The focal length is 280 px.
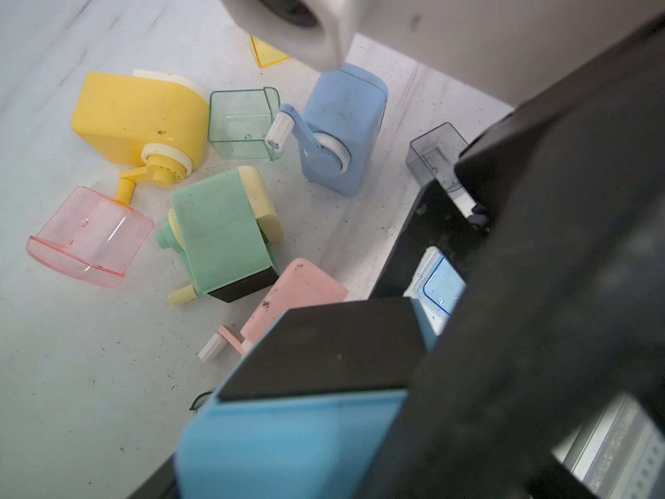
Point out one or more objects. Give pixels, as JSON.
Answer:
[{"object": "clear blue tray", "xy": [443, 282]}, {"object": "sky-blue pencil sharpener", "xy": [304, 437]}]

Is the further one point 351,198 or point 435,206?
point 351,198

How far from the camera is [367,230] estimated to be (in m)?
0.26

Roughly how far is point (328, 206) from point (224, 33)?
21.2 centimetres

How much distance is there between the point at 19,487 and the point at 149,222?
180mm

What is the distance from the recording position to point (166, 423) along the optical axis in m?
0.21

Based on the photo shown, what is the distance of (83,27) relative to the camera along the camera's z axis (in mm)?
293

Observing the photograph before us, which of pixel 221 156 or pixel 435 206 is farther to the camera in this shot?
pixel 221 156

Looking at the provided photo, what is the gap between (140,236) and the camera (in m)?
0.24

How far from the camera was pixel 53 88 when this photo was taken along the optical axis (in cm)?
27.4

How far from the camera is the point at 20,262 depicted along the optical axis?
23.2cm

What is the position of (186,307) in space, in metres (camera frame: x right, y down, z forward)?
(-0.115, 0.043, 0.231)

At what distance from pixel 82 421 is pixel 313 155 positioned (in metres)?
0.24

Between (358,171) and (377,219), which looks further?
(377,219)

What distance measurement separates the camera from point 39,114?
0.872 ft

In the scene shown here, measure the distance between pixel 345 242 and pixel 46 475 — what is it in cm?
25.5

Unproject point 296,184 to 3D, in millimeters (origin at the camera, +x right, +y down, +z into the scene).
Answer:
(-32, -57, 266)

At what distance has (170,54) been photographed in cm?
29.2
